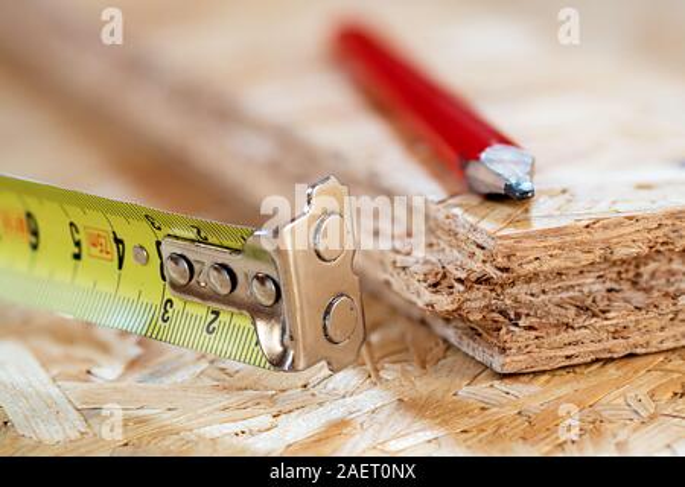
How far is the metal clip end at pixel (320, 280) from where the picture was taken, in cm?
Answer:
25.1 cm.
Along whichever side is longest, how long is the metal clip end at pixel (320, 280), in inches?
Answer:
1.1 in.
